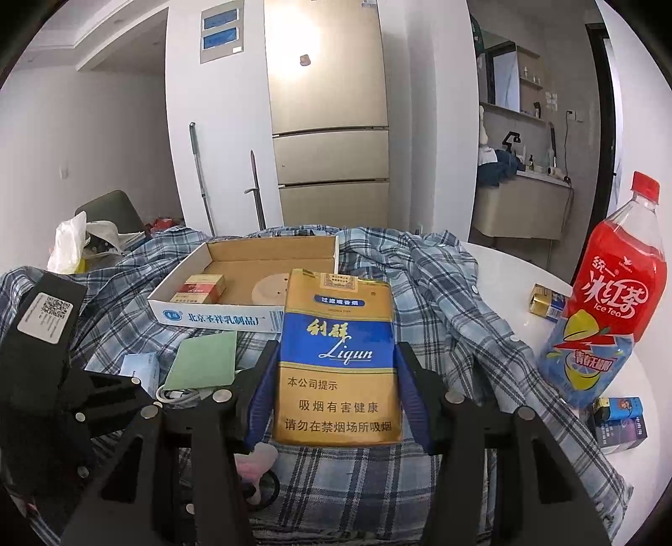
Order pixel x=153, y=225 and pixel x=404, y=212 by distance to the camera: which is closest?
Pixel x=404, y=212

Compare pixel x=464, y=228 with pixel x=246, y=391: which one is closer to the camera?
Pixel x=246, y=391

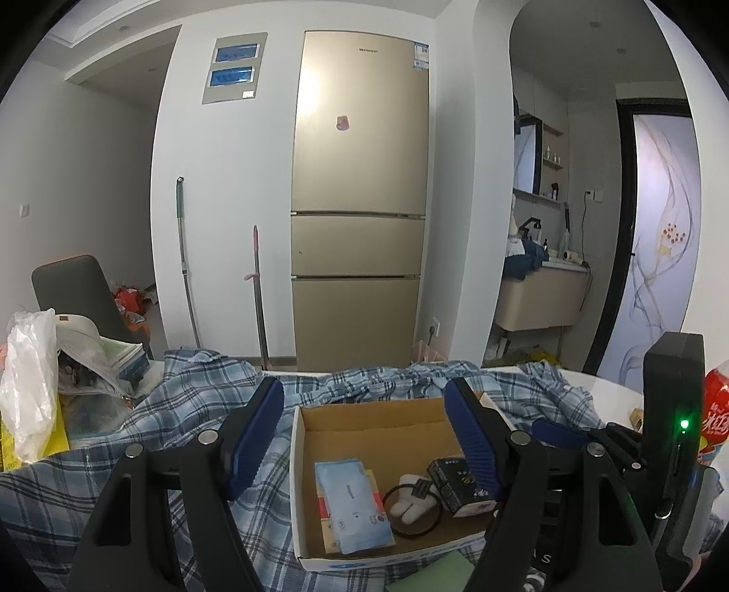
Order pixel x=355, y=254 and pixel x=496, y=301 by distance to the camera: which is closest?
Pixel x=355, y=254

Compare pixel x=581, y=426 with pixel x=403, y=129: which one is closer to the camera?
Pixel x=581, y=426

